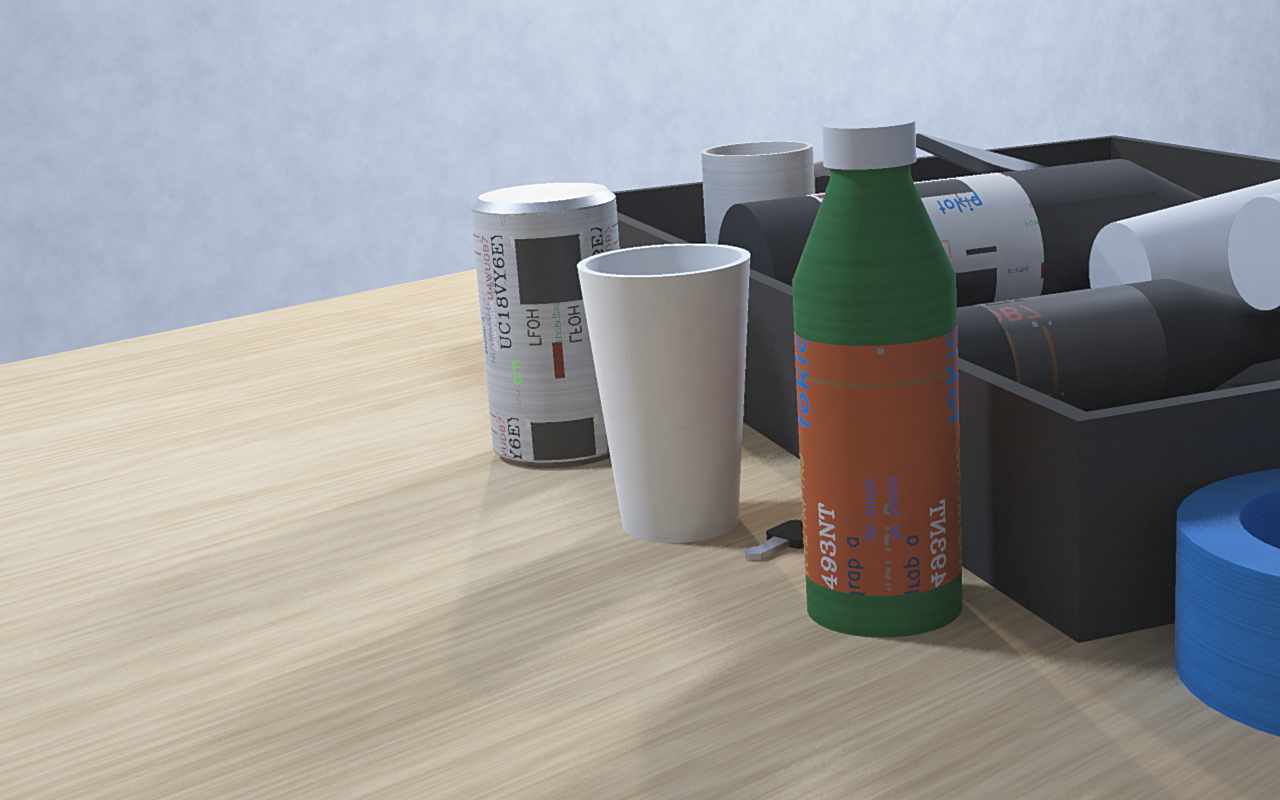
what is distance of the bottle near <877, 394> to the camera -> 55.0 cm.
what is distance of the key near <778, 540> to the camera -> 66.1 cm.
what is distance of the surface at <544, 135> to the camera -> 325.5 cm.
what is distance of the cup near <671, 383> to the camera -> 65.1 cm.
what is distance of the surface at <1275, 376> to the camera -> 83.8 cm.
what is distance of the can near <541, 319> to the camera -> 76.0 cm.
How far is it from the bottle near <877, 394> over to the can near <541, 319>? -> 24.5 cm.
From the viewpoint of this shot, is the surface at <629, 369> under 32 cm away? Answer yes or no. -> No.
